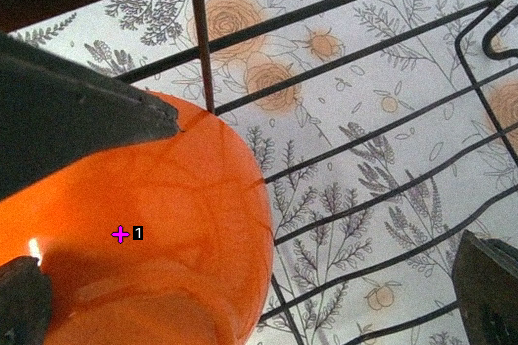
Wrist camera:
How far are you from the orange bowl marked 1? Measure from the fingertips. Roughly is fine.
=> About 3 cm from the orange bowl marked 1.
